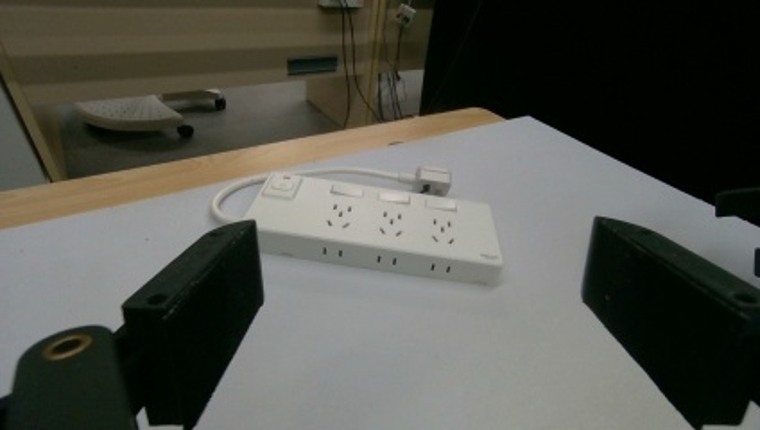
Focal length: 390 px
1. Actual length of the strip, please. (in cm)
The actual length of the strip is close to 21.0cm.
2. From this vantage point, how far off is the strip in cm?
The strip has a depth from the camera of 32.6cm.
